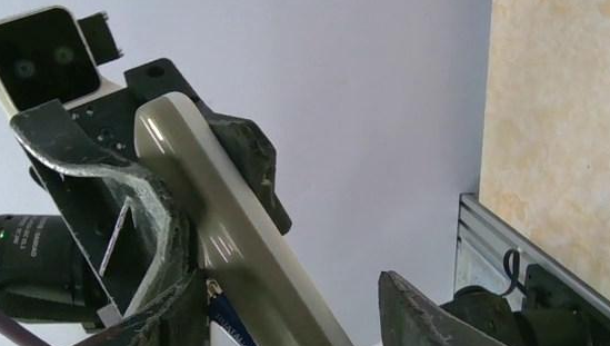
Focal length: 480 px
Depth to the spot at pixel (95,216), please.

18.7 cm.

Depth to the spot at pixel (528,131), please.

55.0 cm.

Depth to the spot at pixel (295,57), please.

66.6 cm.

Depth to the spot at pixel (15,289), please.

25.2 cm.

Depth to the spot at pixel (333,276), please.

76.1 cm.

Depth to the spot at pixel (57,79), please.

23.1 cm.

